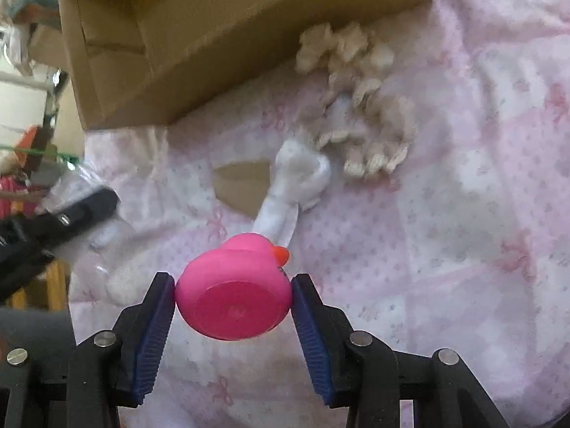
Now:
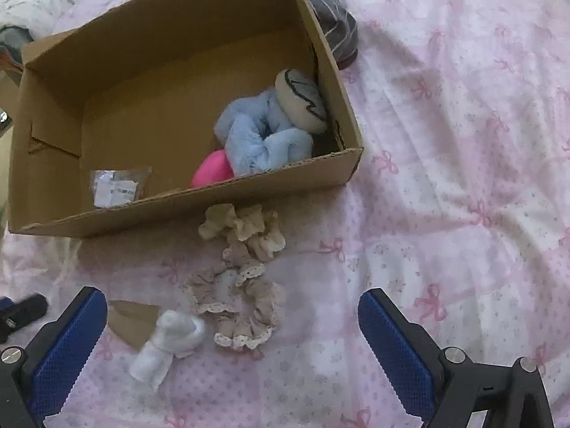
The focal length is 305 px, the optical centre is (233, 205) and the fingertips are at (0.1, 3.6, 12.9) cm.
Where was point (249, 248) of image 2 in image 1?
[355, 69]
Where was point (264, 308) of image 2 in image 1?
[394, 120]
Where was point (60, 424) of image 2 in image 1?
[177, 329]
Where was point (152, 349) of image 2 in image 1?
[272, 205]
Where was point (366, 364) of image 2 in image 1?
[516, 174]
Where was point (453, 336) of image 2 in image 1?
out of view
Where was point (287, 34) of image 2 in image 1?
out of view
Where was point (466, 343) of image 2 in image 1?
out of view
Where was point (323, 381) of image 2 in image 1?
[475, 200]
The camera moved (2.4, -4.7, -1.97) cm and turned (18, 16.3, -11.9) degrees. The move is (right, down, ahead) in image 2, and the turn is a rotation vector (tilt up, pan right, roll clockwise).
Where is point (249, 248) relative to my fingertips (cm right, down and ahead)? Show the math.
In image 1: (355, 69)
Lens distortion: too large to triangulate
Depth ≈ 21.9 cm
Right of the camera = (x - centre x) × depth / focal length = (249 - 233) × 21.9 / 305 = 1.1 cm
Down from the camera = (y - centre y) × depth / focal length = (248 - 205) × 21.9 / 305 = 3.1 cm
Offset = (right, down, depth) - fingertips = (1.1, 3.1, 21.9) - (0.1, 3.6, 12.9) = (1.0, -0.5, 9.0) cm
Between the fingers? no
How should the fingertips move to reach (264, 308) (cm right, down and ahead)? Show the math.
In image 1: (394, 120)
Lens distortion: too large to triangulate
Depth ≈ 18.3 cm
Right of the camera ≈ 1.9 cm
Down from the camera ≈ 6.5 cm
Offset = (right, down, depth) - fingertips = (1.9, 6.5, 18.3) - (0.1, 3.6, 12.9) = (1.8, 2.9, 5.4) cm
Between the fingers? no
